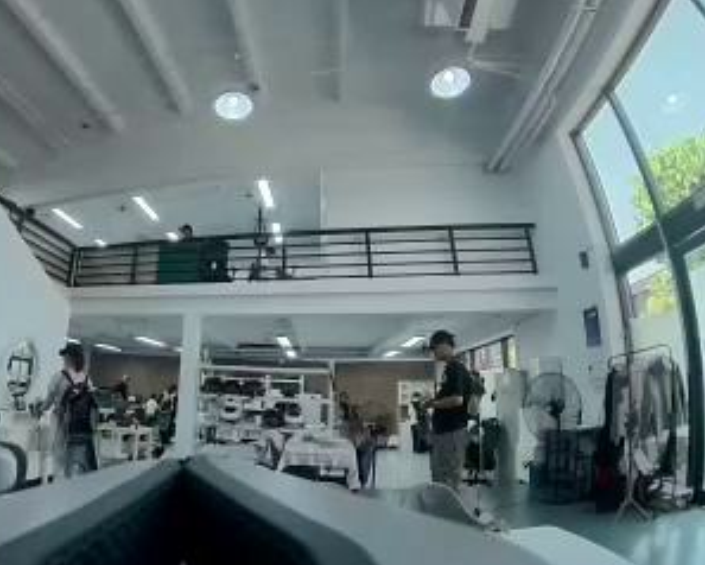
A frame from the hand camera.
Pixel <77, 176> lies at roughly 568.3cm from the camera.
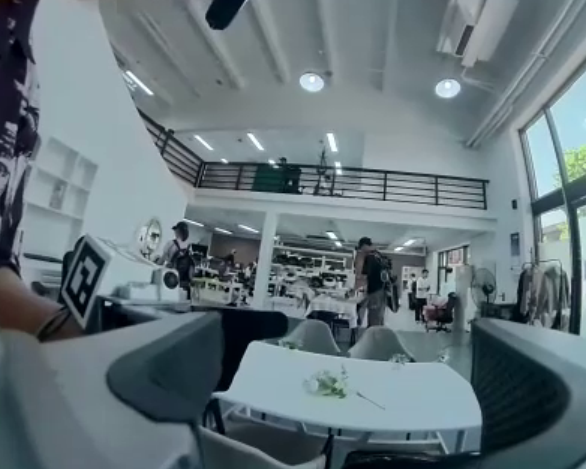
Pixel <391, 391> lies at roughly 80.9cm from the camera.
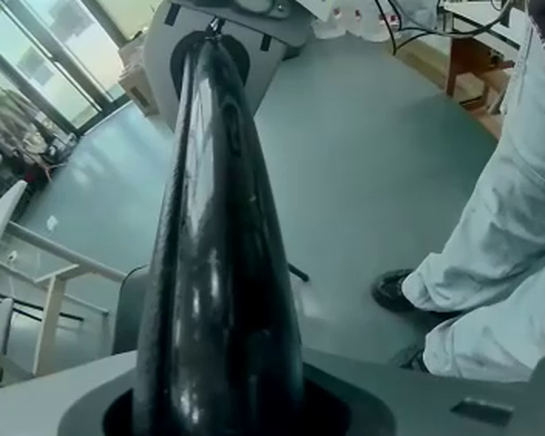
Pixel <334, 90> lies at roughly 145.5cm from the camera.
